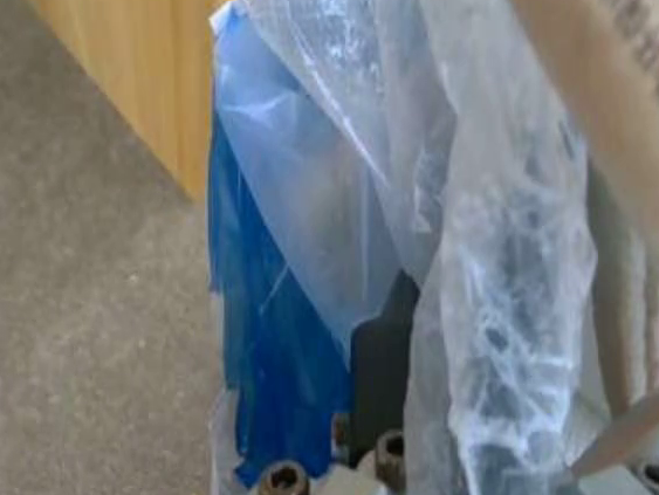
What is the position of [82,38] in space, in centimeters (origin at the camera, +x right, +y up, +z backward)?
(-19.3, 12.2, -47.4)

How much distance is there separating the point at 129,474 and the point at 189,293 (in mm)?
115

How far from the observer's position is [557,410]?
0.090 meters

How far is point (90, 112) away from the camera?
0.500 m

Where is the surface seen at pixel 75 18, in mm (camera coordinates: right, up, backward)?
(-193, 131, -463)

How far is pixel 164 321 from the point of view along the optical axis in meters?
0.460

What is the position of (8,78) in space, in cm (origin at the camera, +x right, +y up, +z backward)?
(-26.1, 10.2, -49.4)

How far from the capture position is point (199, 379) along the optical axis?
1.481 feet

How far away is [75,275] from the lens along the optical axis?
45.6 cm

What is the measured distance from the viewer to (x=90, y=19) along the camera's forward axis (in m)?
0.445

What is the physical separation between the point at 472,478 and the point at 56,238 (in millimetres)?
442

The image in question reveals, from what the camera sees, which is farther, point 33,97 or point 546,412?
point 33,97

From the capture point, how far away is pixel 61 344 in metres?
0.437

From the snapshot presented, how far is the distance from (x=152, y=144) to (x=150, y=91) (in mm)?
59

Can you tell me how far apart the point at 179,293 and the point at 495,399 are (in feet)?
1.336

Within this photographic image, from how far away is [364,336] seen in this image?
0.425 feet

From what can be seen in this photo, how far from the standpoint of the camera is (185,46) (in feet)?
1.201

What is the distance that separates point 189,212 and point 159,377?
109 millimetres

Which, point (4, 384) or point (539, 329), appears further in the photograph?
point (4, 384)

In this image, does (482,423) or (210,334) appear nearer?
(482,423)

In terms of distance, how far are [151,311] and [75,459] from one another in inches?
3.86
